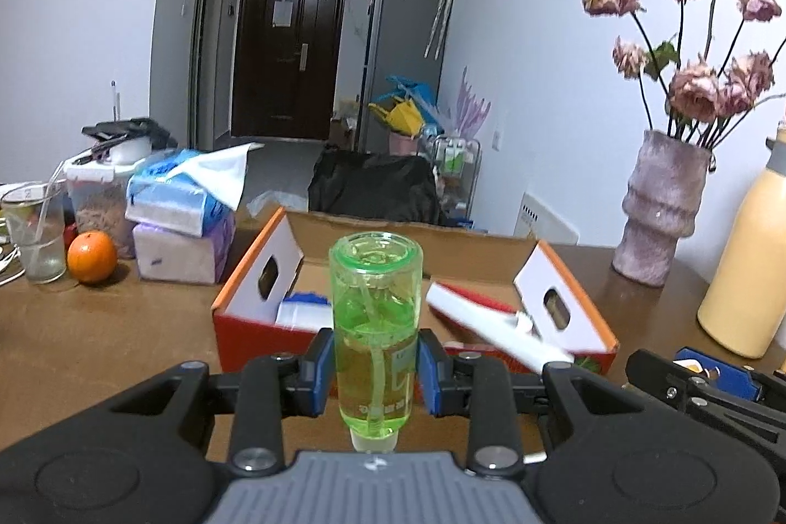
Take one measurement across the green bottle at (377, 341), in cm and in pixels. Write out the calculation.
Actual span ≈ 2.7 cm
Opposite edges: (334, 341), (416, 341)
Span in pixels = 416 − 334 = 82 px
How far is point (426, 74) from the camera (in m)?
2.88
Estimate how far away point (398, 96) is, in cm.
269.6
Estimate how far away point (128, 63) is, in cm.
212.5
